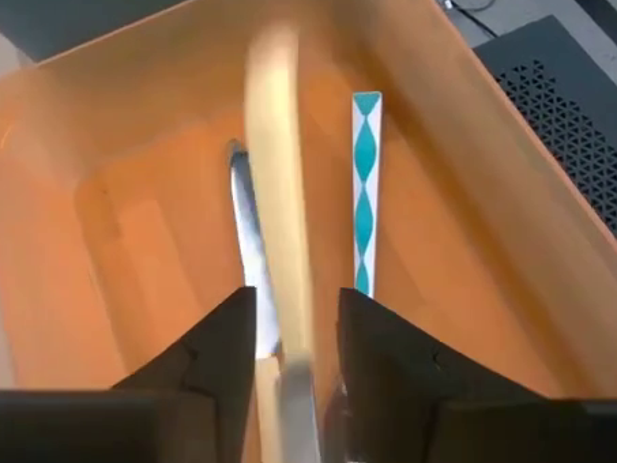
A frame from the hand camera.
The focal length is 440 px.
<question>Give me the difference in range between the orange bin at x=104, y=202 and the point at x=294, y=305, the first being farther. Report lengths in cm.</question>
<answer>Just about 3.1 centimeters.</answer>
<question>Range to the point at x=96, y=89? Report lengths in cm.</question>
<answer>Estimated at 18.1 centimeters.</answer>
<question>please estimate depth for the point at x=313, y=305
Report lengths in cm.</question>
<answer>Somewhere near 19.3 centimeters.</answer>
